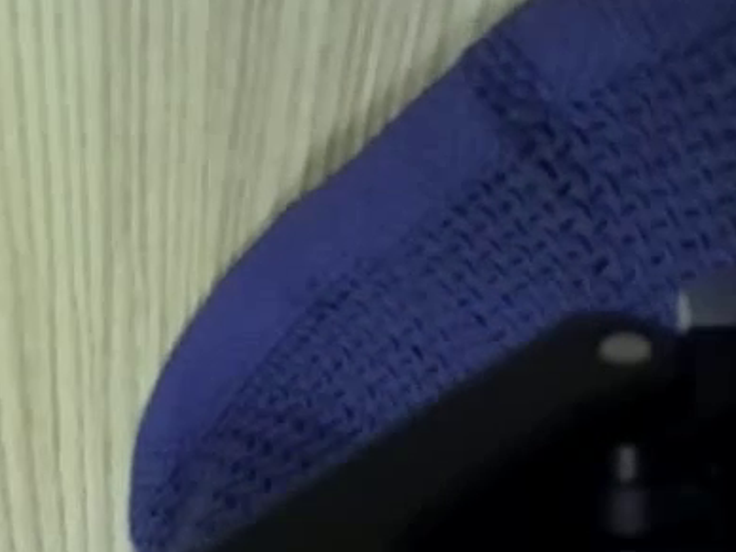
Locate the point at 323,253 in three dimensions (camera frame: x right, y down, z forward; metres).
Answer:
(-0.006, -0.004, 0.217)

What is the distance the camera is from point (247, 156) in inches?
9.36

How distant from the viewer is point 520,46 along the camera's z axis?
0.611 ft

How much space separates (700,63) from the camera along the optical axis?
16.7cm

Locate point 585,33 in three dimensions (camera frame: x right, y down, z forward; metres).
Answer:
(0.029, -0.032, 0.179)

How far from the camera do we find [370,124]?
0.728ft

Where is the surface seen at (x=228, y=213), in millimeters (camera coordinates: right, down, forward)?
(-24, -11, 250)

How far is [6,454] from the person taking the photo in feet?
1.102

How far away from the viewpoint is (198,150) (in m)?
0.241

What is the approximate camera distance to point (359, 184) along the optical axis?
21.2cm

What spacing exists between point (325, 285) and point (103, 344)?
88 mm

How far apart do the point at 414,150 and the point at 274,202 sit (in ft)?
0.151

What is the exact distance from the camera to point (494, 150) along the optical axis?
192mm

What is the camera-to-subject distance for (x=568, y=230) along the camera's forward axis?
18.7 centimetres
